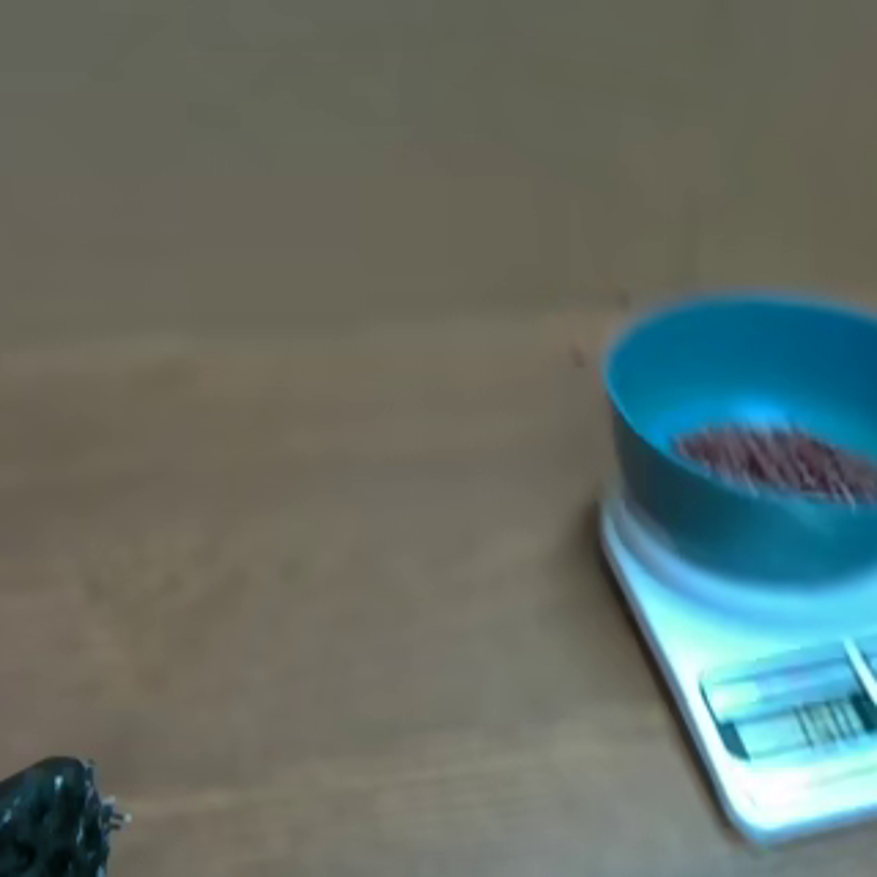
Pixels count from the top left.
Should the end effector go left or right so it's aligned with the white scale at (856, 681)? right
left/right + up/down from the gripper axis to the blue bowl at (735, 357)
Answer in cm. right 10.0, down 6.6
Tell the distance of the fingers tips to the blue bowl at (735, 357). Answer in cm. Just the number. 39.3
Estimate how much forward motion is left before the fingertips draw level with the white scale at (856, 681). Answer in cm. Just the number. 22.1
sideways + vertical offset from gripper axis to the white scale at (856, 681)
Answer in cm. right 12.9, down 15.4
